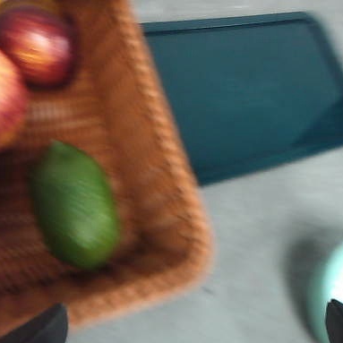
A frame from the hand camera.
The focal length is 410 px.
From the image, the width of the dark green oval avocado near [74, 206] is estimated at five centimetres.
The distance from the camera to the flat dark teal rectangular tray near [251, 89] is forty-one centimetres.
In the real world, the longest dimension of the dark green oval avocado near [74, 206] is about nine centimetres.
